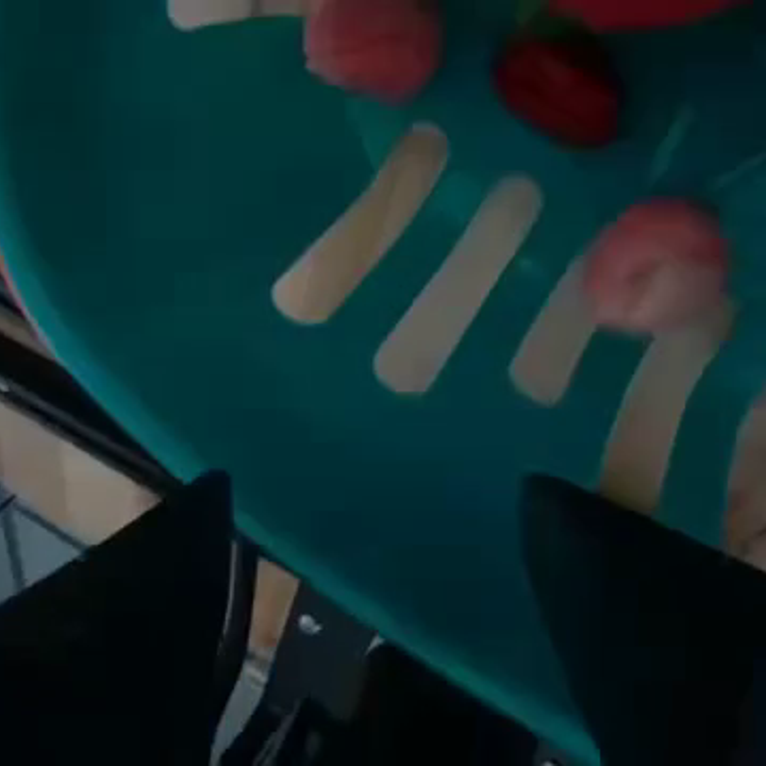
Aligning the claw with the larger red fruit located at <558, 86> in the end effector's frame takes 1.5 inches to the right and 2.6 inches up.
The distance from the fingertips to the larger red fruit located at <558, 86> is 3.7 inches.
